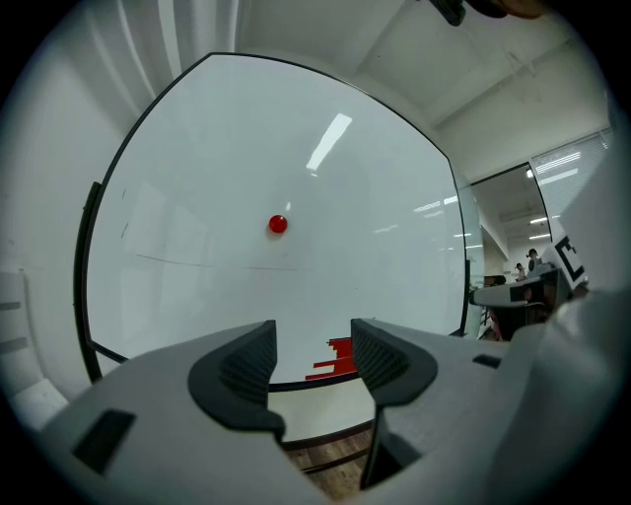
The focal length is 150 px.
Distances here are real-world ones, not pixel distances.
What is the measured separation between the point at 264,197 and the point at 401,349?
0.853 feet

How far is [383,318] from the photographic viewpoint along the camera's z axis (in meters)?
0.30

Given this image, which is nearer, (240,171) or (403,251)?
(240,171)

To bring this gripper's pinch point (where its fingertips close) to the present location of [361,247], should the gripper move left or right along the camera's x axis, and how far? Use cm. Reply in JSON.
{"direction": "right", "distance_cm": 8.7}

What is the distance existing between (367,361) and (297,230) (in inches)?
8.51

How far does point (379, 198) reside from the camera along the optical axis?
0.33m

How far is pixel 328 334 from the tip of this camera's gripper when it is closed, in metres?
0.18

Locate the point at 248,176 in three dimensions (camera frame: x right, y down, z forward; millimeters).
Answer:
(-115, -129, 233)

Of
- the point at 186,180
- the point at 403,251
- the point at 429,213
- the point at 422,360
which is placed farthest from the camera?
the point at 429,213

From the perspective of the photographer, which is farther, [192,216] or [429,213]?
[429,213]

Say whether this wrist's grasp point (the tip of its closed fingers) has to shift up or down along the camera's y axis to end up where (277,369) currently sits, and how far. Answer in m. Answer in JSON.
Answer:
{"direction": "down", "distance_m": 0.155}

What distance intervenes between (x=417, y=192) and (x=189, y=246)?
0.58m

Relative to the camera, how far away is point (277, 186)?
0.817 feet

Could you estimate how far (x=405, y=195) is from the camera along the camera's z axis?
1.216 ft

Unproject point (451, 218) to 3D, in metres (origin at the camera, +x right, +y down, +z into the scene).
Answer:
(0.559, -0.129, 0.480)

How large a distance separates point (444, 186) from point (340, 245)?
611 millimetres

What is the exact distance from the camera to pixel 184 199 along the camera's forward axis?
19.3 centimetres

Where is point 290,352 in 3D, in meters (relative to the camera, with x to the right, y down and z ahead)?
(-0.042, 0.178, 0.226)

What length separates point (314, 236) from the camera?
263mm

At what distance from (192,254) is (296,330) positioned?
20.7cm

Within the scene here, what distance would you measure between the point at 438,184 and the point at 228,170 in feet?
2.31

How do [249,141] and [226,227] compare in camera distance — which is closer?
[226,227]

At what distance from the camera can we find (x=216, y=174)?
214 millimetres

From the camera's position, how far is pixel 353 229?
11.56 inches

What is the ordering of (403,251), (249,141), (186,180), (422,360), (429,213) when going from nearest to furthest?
1. (422,360)
2. (186,180)
3. (249,141)
4. (403,251)
5. (429,213)

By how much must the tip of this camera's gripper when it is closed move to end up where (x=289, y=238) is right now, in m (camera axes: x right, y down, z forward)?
(-0.050, -0.073, 0.138)

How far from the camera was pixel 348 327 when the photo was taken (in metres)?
0.27
